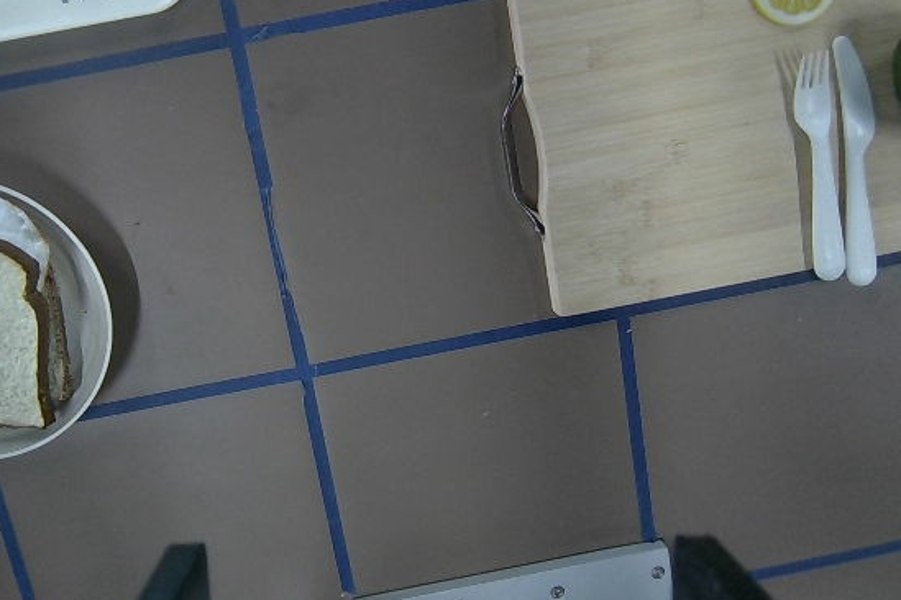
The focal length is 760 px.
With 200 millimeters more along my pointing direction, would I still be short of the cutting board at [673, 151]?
yep
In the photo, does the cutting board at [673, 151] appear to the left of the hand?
nope
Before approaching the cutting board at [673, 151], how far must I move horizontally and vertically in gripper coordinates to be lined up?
189 millimeters right, 106 millimeters up
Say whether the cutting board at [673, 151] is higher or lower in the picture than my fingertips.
higher
